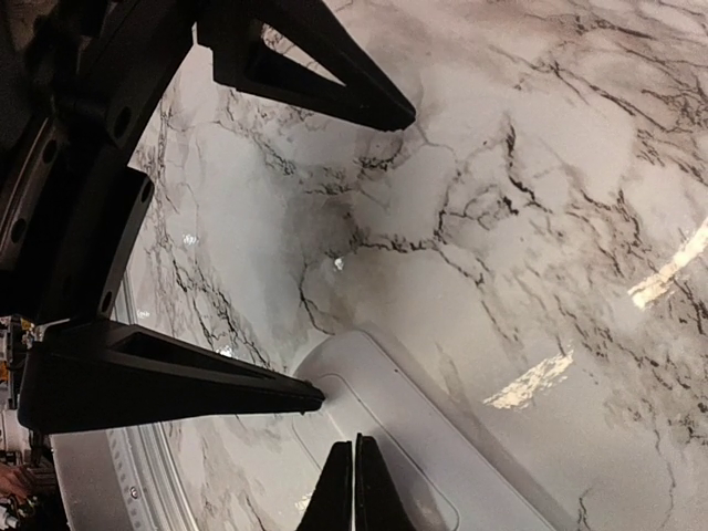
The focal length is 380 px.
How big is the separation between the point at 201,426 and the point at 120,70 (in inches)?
7.08

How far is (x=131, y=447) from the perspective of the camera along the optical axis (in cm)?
24.3

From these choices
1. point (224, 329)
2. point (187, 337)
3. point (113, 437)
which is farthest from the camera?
point (113, 437)

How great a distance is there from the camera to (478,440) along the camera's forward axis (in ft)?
0.325

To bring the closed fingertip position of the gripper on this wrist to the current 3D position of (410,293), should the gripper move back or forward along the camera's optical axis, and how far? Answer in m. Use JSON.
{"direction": "forward", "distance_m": 0.028}

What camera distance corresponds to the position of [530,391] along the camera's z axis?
9.3 cm

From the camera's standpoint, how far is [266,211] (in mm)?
174

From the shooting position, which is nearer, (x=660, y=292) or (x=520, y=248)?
(x=660, y=292)

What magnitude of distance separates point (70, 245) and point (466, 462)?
11.9 cm

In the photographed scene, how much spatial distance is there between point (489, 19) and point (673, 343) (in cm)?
12.4

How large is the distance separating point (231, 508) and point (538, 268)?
180 millimetres

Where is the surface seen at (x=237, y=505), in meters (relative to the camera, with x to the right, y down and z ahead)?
(-0.054, 0.121, 0.160)

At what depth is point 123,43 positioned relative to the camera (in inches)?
2.56

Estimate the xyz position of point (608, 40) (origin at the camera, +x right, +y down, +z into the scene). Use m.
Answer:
(0.084, -0.071, 0.087)

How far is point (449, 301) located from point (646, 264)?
5.9 centimetres

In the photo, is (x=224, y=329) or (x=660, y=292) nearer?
(x=660, y=292)

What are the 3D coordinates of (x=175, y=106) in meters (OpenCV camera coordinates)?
(-0.142, -0.130, 0.279)

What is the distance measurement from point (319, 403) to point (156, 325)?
0.177 metres

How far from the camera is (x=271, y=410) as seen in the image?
0.093 m

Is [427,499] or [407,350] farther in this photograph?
[407,350]

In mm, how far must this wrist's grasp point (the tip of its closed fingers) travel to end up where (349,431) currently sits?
8

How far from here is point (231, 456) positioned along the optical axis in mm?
167

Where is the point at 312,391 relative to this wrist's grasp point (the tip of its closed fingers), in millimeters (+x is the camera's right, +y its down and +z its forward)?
(-12, -14, 11)

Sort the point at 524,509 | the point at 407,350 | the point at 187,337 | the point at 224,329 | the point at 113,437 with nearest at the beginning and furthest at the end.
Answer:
the point at 524,509
the point at 407,350
the point at 224,329
the point at 187,337
the point at 113,437

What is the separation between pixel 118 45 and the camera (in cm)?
6.4

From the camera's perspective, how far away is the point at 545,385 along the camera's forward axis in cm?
9.1

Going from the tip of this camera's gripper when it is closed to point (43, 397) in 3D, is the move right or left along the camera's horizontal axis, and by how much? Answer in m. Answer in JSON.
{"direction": "left", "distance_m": 0.065}
